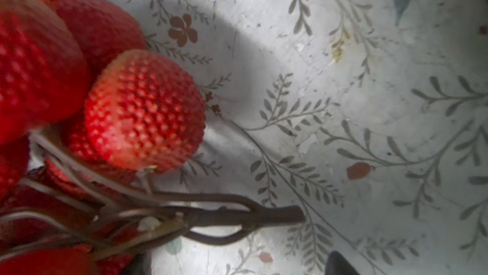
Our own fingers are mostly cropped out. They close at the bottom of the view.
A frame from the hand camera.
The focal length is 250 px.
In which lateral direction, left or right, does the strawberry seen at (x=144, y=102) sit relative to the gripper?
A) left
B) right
A
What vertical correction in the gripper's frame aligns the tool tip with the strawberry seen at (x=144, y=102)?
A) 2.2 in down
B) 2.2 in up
B
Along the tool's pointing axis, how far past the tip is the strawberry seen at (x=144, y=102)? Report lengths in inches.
0.5 in
